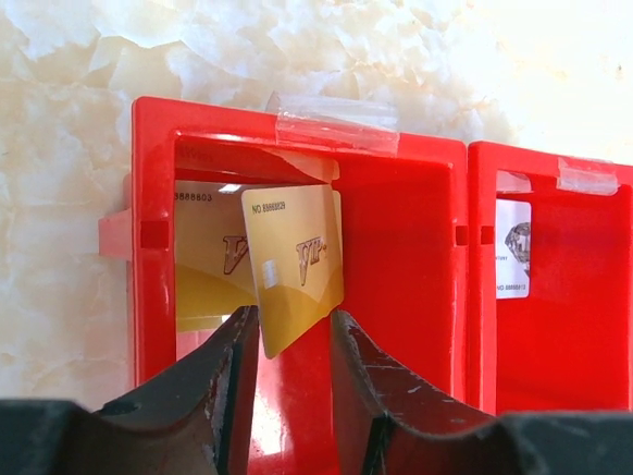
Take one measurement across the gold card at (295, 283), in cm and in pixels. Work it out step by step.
True span ≈ 5.9 cm
Endpoints: (290, 186), (299, 336)
Apparent span = √((299 − 290)² + (336 − 186)²) = 150 px
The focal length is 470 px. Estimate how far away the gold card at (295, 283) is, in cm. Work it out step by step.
Distance from the camera = focal length × true span / apparent span = 470 × 5.9 / 150 = 18.5 cm
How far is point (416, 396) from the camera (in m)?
0.08
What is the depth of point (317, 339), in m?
0.23
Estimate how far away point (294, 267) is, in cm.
18.5
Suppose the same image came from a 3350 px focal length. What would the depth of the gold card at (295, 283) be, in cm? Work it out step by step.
Distance from the camera = focal length × true span / apparent span = 3350 × 5.9 / 150 = 131.8 cm
